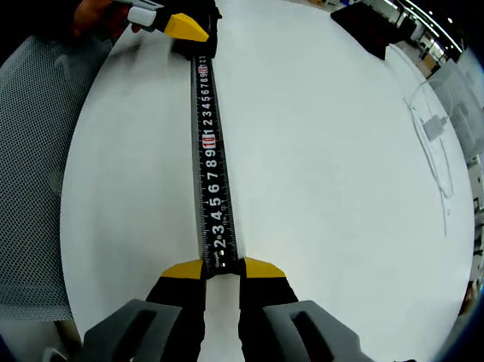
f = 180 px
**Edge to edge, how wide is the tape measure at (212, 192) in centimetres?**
2.2 centimeters

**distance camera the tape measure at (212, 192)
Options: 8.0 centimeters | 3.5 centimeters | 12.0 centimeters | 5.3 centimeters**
12.0 centimeters

